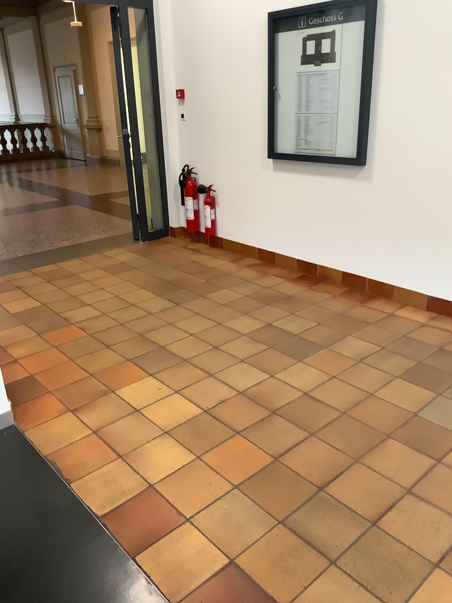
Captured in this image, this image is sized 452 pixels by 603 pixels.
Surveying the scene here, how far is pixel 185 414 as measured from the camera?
255 centimetres

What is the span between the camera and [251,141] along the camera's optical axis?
4531 millimetres

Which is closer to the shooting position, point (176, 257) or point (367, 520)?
point (367, 520)

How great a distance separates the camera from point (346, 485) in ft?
6.77

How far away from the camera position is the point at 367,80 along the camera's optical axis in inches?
140

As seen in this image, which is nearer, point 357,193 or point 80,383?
point 80,383

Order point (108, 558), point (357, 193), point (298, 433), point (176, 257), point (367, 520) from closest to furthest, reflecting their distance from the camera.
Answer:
point (108, 558) < point (367, 520) < point (298, 433) < point (357, 193) < point (176, 257)

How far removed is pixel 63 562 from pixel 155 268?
314 centimetres

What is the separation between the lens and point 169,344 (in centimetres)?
327

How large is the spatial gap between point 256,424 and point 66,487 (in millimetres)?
918

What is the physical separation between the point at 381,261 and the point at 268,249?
124 cm

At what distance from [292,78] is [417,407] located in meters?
2.77

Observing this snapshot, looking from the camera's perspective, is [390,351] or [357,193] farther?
[357,193]

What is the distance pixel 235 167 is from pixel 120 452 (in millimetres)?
3236

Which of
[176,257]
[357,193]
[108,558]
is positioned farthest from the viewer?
[176,257]

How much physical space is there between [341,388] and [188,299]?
63.8 inches

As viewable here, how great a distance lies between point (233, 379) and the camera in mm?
2852

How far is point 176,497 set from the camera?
6.64ft

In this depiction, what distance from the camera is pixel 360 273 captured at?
13.5ft

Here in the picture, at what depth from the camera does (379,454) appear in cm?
223

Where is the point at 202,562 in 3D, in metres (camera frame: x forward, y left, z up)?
(1.74, 0.08, -0.93)

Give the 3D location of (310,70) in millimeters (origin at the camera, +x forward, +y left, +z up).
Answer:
(3869, -663, 1732)

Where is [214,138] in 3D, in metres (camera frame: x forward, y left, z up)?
(4.93, 0.11, 1.53)
